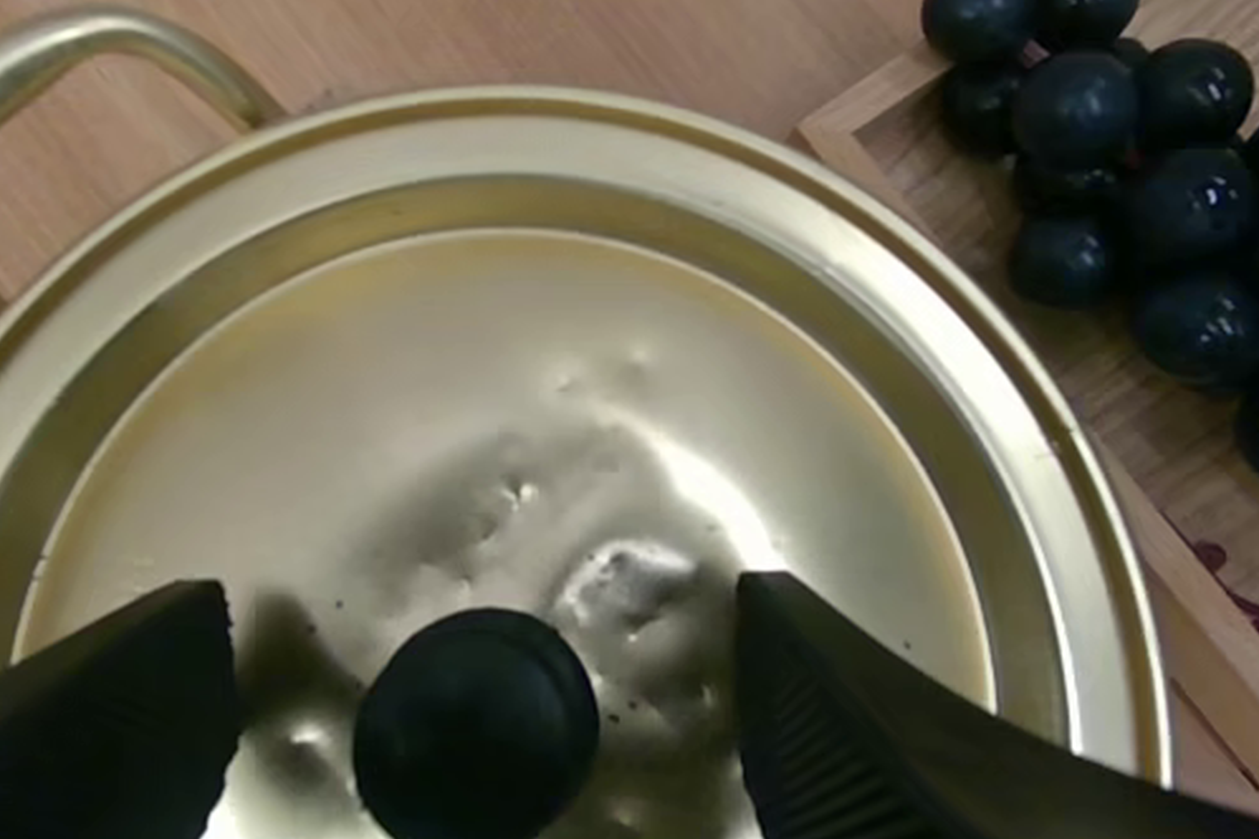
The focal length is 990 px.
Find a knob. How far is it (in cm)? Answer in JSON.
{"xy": [476, 734], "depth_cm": 10.0}
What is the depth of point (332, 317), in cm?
14.0
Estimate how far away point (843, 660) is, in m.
0.093
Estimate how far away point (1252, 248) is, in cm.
16.8
